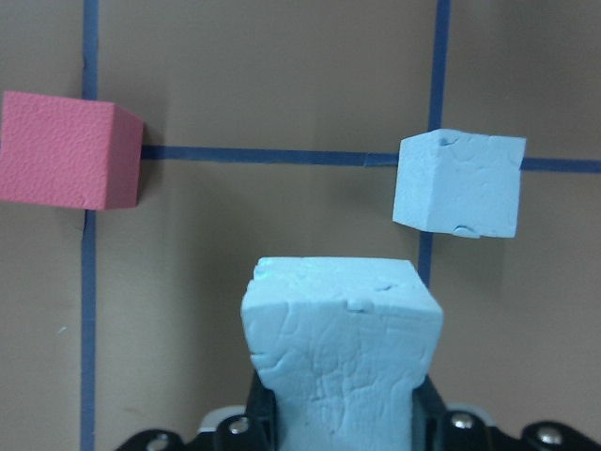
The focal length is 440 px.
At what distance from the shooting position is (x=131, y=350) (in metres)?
0.313

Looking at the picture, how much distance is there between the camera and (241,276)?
316 mm

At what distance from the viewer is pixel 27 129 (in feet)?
0.780

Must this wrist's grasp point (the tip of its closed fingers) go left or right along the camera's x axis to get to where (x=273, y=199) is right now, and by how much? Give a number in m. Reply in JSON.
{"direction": "left", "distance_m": 0.034}

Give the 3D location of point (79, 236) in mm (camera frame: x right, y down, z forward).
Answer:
(-156, 6, 304)

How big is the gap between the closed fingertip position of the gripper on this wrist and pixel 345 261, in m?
0.045

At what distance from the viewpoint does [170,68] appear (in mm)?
302

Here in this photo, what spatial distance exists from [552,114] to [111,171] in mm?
315

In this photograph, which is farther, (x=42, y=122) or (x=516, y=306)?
(x=516, y=306)

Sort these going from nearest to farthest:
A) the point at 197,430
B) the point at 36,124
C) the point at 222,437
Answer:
the point at 222,437, the point at 36,124, the point at 197,430

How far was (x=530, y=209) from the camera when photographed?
1.093 ft

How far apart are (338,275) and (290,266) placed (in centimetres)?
1.9

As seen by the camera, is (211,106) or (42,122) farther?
(211,106)

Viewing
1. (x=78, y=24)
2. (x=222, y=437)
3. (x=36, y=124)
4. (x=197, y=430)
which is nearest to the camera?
(x=222, y=437)

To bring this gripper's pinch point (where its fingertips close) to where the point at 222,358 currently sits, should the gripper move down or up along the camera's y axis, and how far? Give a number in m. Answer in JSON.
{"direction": "down", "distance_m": 0.039}

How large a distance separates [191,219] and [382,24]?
0.643 ft

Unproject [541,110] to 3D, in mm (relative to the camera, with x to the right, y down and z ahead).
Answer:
(180, -88, 329)

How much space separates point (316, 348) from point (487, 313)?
0.244 metres

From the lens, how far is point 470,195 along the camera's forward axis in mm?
264

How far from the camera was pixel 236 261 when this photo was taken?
0.315 m

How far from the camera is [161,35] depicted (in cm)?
30.0

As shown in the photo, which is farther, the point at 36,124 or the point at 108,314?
the point at 108,314

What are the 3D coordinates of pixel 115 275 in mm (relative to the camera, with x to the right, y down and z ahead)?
(-132, 34, 308)

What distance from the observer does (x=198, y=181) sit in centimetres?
30.9

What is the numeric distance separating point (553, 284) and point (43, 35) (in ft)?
1.352

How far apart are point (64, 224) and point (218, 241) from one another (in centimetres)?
10.6

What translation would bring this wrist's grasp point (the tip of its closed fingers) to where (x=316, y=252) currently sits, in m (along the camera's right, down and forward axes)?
(-0.002, -0.039, 0.160)
